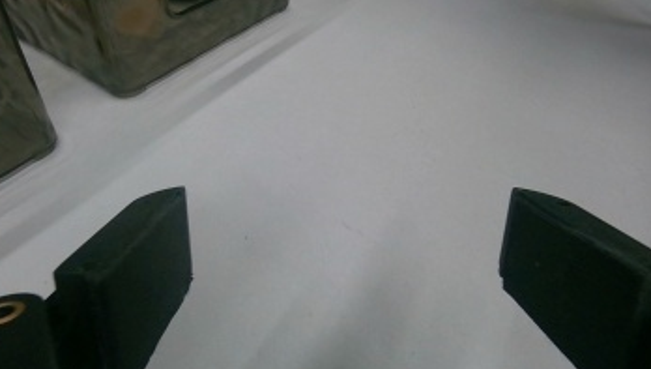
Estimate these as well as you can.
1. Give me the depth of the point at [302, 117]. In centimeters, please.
21.4cm
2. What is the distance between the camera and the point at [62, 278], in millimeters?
61mm
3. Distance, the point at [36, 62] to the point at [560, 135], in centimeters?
29.5cm
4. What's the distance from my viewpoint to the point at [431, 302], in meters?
0.155m
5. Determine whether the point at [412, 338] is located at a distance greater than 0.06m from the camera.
yes
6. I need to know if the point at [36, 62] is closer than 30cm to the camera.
yes
